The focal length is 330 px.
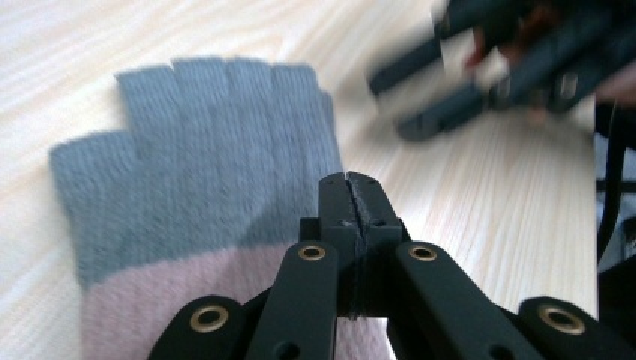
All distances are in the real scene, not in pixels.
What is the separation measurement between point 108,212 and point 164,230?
0.02m

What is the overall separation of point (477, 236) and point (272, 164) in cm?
11.7

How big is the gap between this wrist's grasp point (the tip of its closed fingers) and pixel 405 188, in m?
0.08

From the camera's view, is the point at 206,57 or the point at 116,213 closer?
the point at 116,213

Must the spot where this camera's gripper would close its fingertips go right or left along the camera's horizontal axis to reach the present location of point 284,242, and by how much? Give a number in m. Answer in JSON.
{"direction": "left", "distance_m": 0.024}

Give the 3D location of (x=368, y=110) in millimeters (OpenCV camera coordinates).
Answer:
(32, -43, 201)

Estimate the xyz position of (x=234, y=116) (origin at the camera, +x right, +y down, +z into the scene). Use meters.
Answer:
(-0.041, -0.032, 0.163)

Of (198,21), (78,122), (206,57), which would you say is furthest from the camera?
(198,21)

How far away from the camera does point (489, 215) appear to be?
0.19 meters

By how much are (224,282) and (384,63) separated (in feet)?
0.41

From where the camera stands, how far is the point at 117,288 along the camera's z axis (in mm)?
95

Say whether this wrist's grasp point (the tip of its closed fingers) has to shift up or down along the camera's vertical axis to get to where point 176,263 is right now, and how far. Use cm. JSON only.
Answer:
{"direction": "down", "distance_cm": 2.1}

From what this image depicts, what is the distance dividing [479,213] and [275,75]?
140 mm

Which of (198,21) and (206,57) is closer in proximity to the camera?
(206,57)

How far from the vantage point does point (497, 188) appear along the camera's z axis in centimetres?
19.9

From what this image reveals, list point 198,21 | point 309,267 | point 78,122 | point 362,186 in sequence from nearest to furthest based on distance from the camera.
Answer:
point 309,267 < point 362,186 < point 78,122 < point 198,21

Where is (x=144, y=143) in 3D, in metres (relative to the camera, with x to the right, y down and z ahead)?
(-0.071, -0.015, 0.133)

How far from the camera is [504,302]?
160 millimetres

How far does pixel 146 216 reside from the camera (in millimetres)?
111

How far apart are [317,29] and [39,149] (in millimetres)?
176

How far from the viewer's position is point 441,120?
14.2cm

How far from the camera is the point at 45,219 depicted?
0.12m

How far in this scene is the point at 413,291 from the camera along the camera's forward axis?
0.06 meters

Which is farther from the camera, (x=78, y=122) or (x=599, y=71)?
(x=78, y=122)

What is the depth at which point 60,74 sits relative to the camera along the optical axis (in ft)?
0.50

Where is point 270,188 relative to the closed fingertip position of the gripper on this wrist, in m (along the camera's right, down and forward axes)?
(-0.031, -0.003, 0.033)

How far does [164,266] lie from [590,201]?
26.3cm
